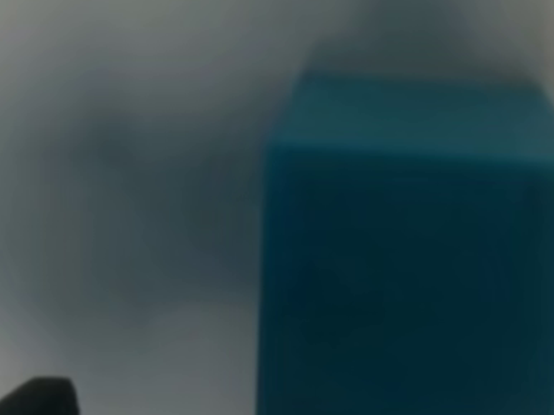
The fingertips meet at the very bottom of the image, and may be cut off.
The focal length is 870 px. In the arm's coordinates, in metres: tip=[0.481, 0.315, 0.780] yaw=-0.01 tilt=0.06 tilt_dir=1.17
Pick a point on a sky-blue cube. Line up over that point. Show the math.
Sky-blue cube: pixel (420, 258)
Going straight down, the gripper lands at: (415, 404)
Gap right in the image ≈ 0.000 m
Gap up in the image ≈ 0.026 m
Image right, in the arm's axes = (cos(yaw), sin(yaw)) = (cos(-0.01), sin(-0.01)) = (1.000, -0.010)
Image up, in the arm's axes = (-sin(yaw), cos(yaw)) = (0.010, 1.000)
Move = gap right * image right + gap up * image up = 0.000 * (1.000, -0.010) + 0.026 * (0.010, 1.000) = (0.000, 0.026) m
Goal = tip + move = (0.481, 0.315) + (0.000, 0.026) = (0.481, 0.341) m
Length of the move = sqrt(0.000^2 + 0.026^2) = 0.026 m
Lined up to begin with (within 0.02 m)? 0.026 >= 0.02, so no
